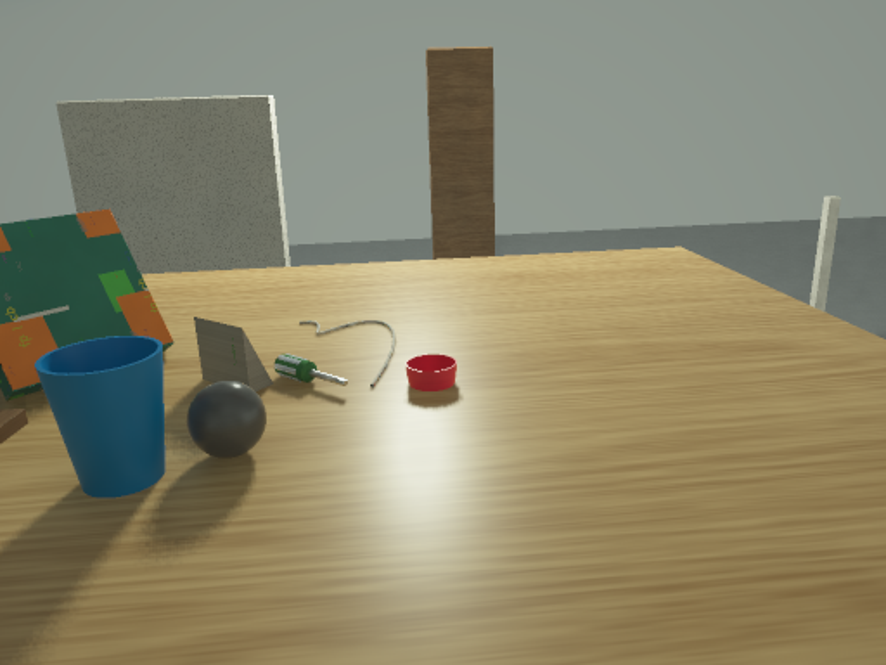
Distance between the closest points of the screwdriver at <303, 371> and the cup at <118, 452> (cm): 15.9
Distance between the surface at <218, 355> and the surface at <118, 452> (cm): 19.8
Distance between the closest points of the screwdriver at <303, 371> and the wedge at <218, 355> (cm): 1.4
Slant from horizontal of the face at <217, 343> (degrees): 90
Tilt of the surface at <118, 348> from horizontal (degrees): 82
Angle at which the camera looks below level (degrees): 18
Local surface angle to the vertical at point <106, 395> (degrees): 7
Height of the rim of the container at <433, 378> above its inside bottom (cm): 1.8
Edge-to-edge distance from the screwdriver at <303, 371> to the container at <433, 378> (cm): 5.4
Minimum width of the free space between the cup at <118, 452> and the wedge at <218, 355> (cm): 12.0
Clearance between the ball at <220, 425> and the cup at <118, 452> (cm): 1.5
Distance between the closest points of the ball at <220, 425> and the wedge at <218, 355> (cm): 8.9
